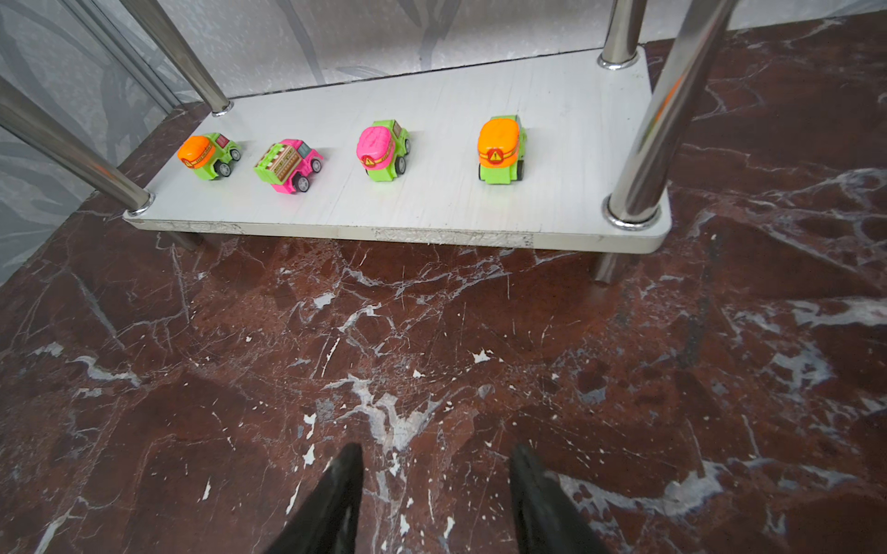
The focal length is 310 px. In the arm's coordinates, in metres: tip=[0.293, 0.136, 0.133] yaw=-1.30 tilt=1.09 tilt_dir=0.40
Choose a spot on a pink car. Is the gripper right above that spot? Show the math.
Pink car: at (284, 168)
Where the gripper would land: (479, 483)
Offset right in the image ≈ -0.128 m
Offset up in the image ≈ 0.207 m
Image right, in the arm's axes = (cos(yaw), sin(yaw)) = (cos(-1.30), sin(-1.30)) = (0.267, -0.964)
Image up, in the arm's axes = (-sin(yaw), cos(yaw)) = (0.964, 0.267)
Move = offset right × image right + offset up × image up = -0.128 × (0.267, -0.964) + 0.207 × (0.964, 0.267) = (0.165, 0.179) m
Goal = tip + move = (0.293, 0.136) + (0.165, 0.179) = (0.458, 0.315) m
Length of the move = √(0.165² + 0.179²) = 0.243 m
Lined up (within 0.02 m)? 0.243 ≥ 0.02, so no
